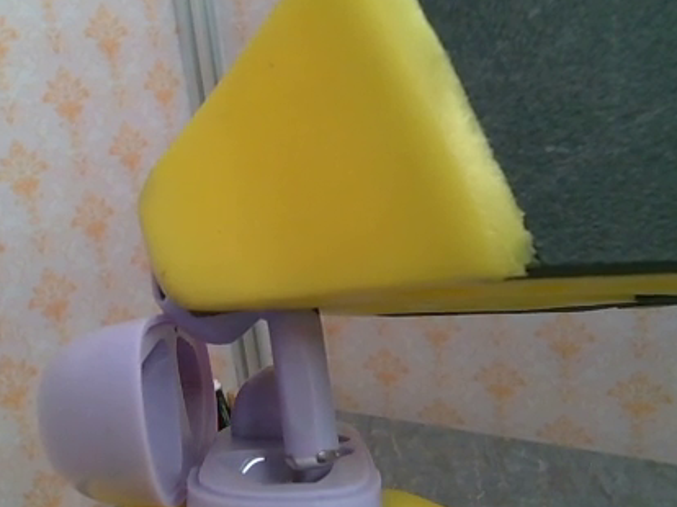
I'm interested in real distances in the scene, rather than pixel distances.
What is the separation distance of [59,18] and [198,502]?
666 millimetres

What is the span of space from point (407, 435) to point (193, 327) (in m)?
0.681

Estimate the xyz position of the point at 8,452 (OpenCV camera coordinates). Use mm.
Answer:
(-306, 185, 563)

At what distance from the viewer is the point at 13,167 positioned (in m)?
0.571

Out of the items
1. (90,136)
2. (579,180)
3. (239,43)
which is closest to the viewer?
(579,180)

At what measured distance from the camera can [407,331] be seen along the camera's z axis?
786 millimetres

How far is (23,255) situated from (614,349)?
1.957 ft

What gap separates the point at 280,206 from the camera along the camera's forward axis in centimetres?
6.1

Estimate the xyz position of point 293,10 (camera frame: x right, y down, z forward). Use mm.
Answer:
(-4, -22, 58)

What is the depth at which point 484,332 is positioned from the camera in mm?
742

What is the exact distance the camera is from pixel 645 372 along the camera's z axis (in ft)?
2.222

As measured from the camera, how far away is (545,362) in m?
0.721

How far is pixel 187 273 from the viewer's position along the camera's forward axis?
0.067 meters

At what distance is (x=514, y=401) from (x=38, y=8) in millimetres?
648

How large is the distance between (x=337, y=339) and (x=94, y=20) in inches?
18.41

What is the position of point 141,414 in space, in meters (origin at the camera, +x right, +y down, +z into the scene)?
(-0.018, 0.015, 0.057)

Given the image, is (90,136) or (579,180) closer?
(579,180)

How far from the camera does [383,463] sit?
0.667 m

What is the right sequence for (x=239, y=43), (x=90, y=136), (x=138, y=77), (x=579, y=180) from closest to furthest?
(x=579, y=180), (x=90, y=136), (x=138, y=77), (x=239, y=43)

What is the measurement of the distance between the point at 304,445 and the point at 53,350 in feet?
2.020

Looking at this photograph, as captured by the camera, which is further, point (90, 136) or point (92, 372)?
point (90, 136)

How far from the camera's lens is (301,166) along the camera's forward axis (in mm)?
59

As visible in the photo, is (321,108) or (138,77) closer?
(321,108)
